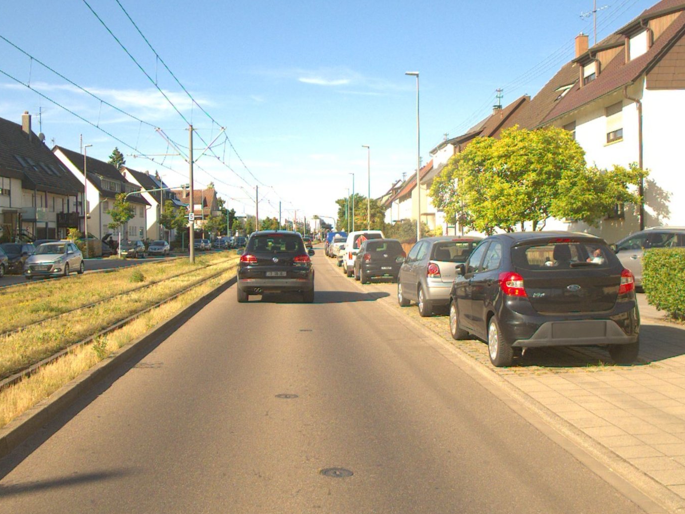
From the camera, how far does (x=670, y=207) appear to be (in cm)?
2790

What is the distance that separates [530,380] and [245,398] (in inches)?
119

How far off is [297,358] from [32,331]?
4.63 metres

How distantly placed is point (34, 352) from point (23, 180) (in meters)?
60.9

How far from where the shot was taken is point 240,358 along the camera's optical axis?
1017 centimetres

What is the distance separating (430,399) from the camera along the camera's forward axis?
7.77 m

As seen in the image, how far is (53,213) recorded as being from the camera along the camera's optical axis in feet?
243

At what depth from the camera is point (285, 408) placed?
7.29 metres

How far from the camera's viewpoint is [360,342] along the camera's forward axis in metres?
11.7

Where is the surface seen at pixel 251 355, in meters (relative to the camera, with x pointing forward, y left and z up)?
(10.55, 1.19, -1.22)

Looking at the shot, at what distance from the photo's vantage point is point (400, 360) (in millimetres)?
10174

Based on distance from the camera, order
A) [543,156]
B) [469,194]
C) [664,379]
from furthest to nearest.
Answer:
[469,194] → [543,156] → [664,379]

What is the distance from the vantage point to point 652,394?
7728mm

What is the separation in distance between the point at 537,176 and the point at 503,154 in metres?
1.77

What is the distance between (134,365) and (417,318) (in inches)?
255

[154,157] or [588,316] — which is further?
[154,157]

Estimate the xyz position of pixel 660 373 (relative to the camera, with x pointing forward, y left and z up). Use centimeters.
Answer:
(877, -336, -117)

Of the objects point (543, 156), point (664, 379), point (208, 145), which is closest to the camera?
point (664, 379)

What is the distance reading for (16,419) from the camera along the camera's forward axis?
20.3 feet

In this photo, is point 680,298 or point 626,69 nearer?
point 680,298

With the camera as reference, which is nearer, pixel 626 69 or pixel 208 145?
pixel 626 69

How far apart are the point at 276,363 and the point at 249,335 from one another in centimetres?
279

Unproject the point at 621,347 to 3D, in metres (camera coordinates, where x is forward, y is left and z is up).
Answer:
(9.88, -3.34, -1.03)
